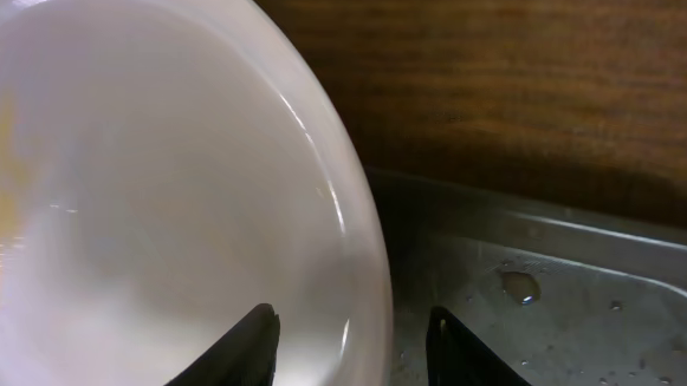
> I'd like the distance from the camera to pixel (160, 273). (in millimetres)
128 mm.
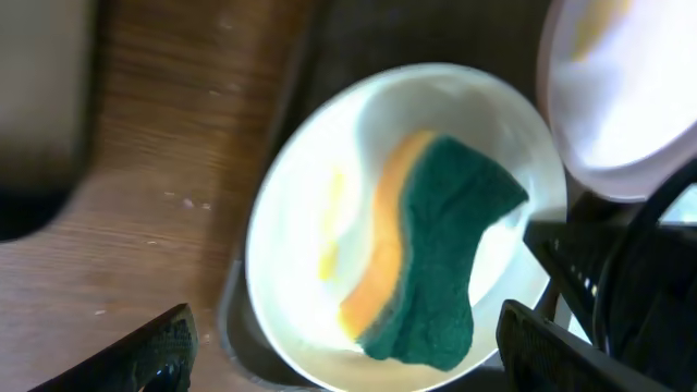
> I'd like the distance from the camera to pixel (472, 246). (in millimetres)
180 mm.
